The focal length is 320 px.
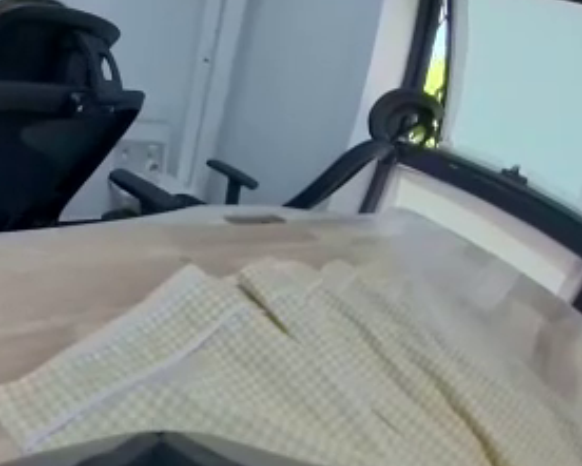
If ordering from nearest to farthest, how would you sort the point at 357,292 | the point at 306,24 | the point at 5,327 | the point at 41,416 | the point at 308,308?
the point at 41,416 < the point at 5,327 < the point at 308,308 < the point at 357,292 < the point at 306,24

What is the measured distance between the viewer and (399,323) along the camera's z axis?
0.995 ft

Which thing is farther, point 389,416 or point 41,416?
point 389,416

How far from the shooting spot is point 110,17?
4.182 ft

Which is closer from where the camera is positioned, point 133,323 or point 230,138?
point 133,323

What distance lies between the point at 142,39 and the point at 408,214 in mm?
1486

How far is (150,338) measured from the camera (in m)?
0.191

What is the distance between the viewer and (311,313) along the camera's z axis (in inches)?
10.45

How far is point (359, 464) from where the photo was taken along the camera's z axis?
0.162 m

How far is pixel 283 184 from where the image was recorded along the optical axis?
1.480 m

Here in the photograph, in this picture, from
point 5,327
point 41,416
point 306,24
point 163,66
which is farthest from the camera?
point 163,66

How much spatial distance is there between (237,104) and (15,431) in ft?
5.736

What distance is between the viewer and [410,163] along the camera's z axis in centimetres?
139.9

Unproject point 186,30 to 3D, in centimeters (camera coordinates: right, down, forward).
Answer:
(-48.0, -114.2, 159.3)

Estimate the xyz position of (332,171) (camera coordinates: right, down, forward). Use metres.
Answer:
(0.086, -0.125, 0.698)

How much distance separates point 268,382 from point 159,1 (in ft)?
6.253

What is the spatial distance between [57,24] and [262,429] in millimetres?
571

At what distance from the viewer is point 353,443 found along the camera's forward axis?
175 mm

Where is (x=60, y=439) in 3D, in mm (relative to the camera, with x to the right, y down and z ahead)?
(-101, 100, 102)

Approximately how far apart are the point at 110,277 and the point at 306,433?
0.197 metres

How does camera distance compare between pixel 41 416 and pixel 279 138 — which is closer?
pixel 41 416

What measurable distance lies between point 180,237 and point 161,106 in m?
1.573

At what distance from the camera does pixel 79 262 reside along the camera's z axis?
242mm
